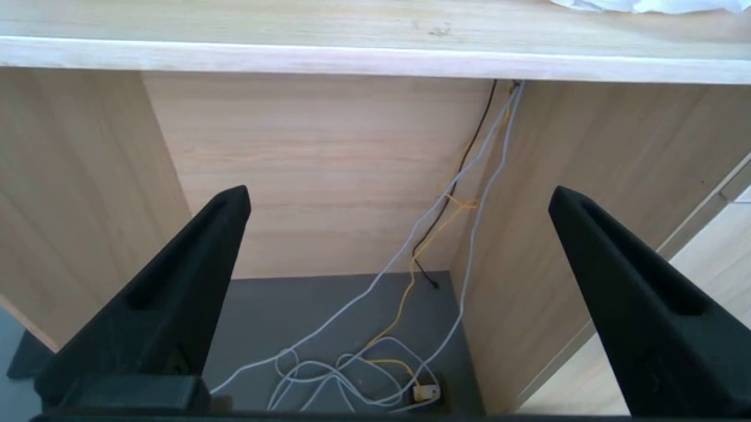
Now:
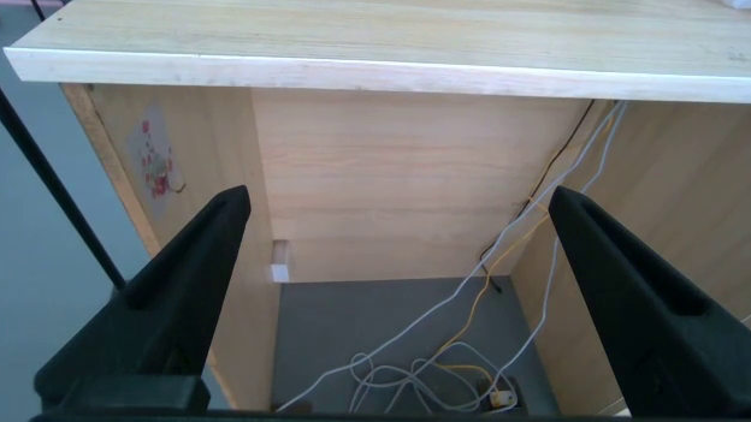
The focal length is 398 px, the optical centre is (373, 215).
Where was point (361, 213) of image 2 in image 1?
[281, 207]
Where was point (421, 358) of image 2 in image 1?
[348, 353]
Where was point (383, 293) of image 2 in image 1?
[317, 288]
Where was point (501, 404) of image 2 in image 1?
[424, 398]
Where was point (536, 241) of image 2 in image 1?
[465, 235]
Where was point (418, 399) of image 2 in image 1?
[340, 394]
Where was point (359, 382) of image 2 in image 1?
[282, 377]
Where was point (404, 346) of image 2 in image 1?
[332, 340]
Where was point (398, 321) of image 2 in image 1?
[329, 315]
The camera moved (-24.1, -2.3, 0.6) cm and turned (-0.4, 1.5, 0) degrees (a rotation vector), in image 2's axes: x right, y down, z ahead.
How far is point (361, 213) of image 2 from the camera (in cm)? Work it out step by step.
Match in image 1: (281, 207)
Lens distortion: small
With the camera's turn undone = (281, 207) rotated by (0.4, -1.5, 0) degrees = (270, 204)
Shift in x = 270 - 361 = -91 px
Pixels from centre = 270 - 373 = -103 px
Depth = (focal length * move right - pixels from centre * move ahead) / shift = (398 * (-24.1) - (-103) * 0.6) / (-91) = (-9591.8 - (-61.8)) / (-91) = -9530 / (-91) = 104.7 cm
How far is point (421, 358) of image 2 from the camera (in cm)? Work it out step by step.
Match in image 1: (348, 353)
Lens distortion: small
With the camera's turn undone = (348, 353) rotated by (0.4, -1.5, 0) degrees = (338, 350)
Shift in x = 338 - 421 = -83 px
Pixels from centre = 338 - 373 = -35 px
Depth = (focal length * move right - pixels from centre * move ahead) / shift = (398 * (-24.1) - (-35) * 0.6) / (-83) = (-9591.8 - (-21)) / (-83) = -9570.8 / (-83) = 115.3 cm
